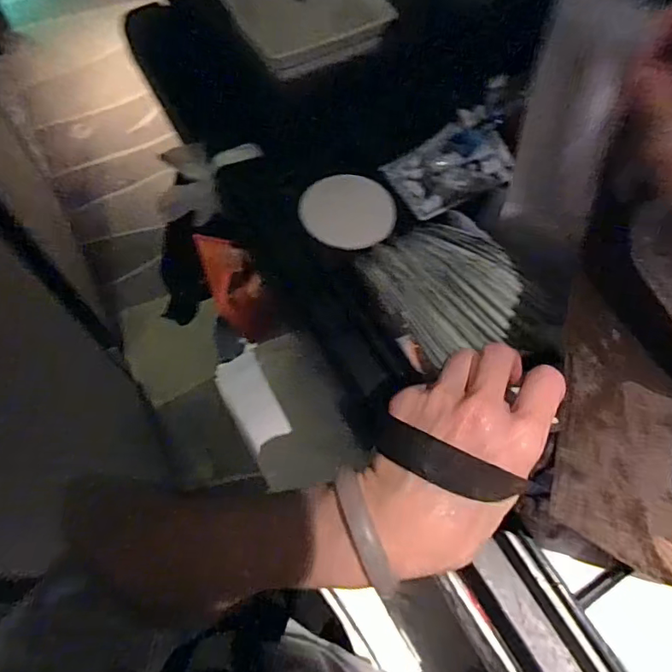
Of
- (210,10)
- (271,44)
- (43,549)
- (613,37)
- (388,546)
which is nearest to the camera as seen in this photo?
(388,546)

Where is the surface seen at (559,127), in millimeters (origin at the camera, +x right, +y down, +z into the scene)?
(141, -131, 328)

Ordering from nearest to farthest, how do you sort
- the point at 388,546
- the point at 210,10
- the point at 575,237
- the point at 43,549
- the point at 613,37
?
the point at 388,546 → the point at 613,37 → the point at 575,237 → the point at 210,10 → the point at 43,549

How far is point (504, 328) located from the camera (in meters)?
0.389

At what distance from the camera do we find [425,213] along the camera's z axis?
1.573 ft

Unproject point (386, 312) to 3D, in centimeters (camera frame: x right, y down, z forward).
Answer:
(3.9, -1.8, 40.3)

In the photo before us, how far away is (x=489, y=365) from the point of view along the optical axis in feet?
0.902

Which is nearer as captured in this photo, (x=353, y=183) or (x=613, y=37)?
(x=613, y=37)

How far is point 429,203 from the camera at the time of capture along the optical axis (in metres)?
0.488

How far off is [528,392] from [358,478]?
0.096 m

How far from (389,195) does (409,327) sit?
0.516 ft

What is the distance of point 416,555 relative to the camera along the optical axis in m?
0.249

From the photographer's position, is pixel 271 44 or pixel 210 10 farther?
pixel 210 10

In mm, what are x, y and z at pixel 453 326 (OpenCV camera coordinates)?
(89, -7, 392)

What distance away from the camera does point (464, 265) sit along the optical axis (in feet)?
1.350

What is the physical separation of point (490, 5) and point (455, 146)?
0.126 metres

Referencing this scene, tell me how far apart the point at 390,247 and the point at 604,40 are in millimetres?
192

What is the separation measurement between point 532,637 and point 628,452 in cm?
13.9

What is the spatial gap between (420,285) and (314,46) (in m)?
0.210

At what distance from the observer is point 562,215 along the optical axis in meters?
0.349

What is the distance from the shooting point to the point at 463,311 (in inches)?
15.63

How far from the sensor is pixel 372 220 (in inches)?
18.75
